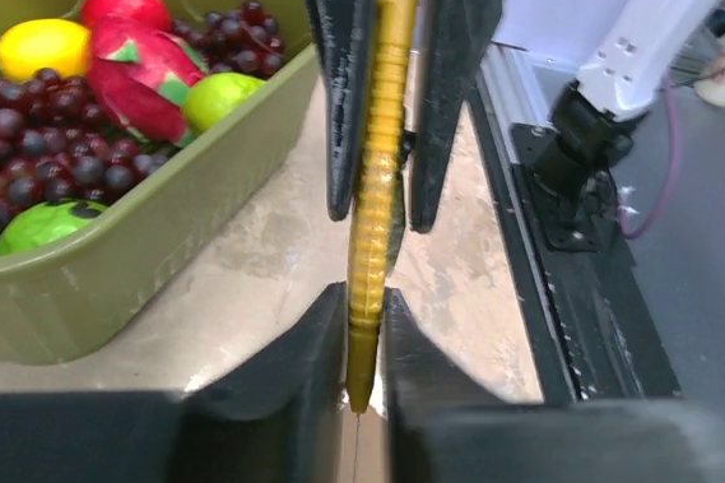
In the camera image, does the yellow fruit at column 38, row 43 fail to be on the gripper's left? no
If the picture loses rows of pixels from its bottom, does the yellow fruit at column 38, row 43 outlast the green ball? yes
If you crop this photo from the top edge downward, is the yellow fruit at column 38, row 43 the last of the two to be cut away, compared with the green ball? no
